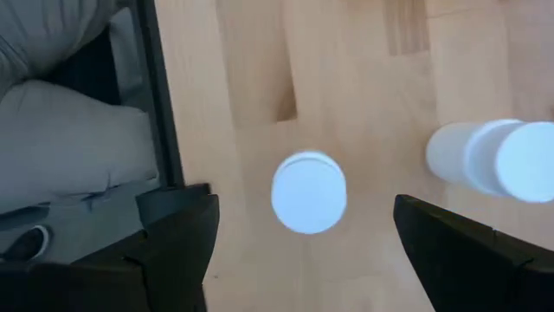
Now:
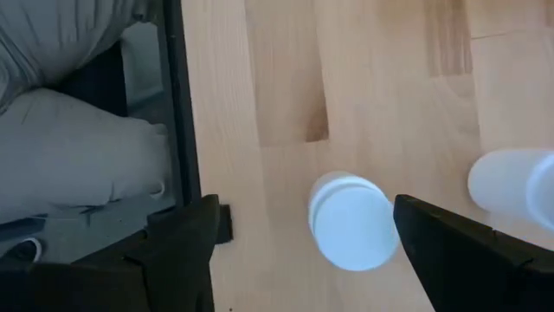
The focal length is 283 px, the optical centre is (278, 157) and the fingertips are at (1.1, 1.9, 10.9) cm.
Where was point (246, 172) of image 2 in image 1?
[223, 152]
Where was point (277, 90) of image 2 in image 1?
[248, 75]
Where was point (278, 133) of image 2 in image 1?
[250, 115]
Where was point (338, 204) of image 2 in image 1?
[293, 176]
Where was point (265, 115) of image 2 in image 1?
[237, 99]
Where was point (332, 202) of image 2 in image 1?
[287, 174]
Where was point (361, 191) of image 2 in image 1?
[315, 165]
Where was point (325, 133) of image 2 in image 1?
[293, 113]
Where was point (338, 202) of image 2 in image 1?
[293, 174]
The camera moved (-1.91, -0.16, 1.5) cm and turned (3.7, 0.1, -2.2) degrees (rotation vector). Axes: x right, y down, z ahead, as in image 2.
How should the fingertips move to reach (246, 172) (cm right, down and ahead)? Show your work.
Match in image 1: (223, 152)
Lens distortion: small
Corrected for the turn = (223, 152) rotated by (-3.7, -0.1, 2.2) degrees = (222, 168)
Disparity in x = 222 - 246 = -24 px
Pixels from centre = 222 - 278 = -56 px
Depth = (focal length · move right - pixels from centre · move ahead) / disparity = (283 · (-1.91) - (-56) · 1.5) / (-24) = (-540.53 - (-84)) / (-24) = -456.53 / (-24) = 19.0 cm
Right of the camera = (x - centre x) · depth / focal length = (246 - 278) · 19.0 / 283 = -2.1 cm
Down from the camera = (y - centre y) · depth / focal length = (172 - 157) · 19.0 / 283 = 1.0 cm
From the fingertips = (right, down, depth) - fingertips = (-2.1, 1.0, 19.0) - (1.1, 1.9, 10.9) = (-3.2, -0.9, 8.1) cm
Between the fingers? no
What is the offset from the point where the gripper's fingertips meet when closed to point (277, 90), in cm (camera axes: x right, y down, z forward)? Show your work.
Match in image 1: (248, 75)
Lens distortion: small
Corrected for the turn = (248, 75) rotated by (-3.7, -0.1, 2.2) degrees = (251, 93)
Disparity in x = 251 - 277 = -26 px
Pixels from centre = 251 - 278 = -27 px
Depth = (focal length · move right - pixels from centre · move ahead) / disparity = (283 · (-1.91) - (-27) · 1.5) / (-26) = (-540.53 - (-40.5)) / (-26) = -500.03 / (-26) = 19.2 cm
Right of the camera = (x - centre x) · depth / focal length = (277 - 278) · 19.2 / 283 = -0.1 cm
Down from the camera = (y - centre y) · depth / focal length = (90 - 157) · 19.2 / 283 = -4.5 cm
From the fingertips = (right, down, depth) - fingertips = (-0.1, -4.5, 19.2) - (1.1, 1.9, 10.9) = (-1.2, -6.4, 8.3) cm
Between the fingers? no
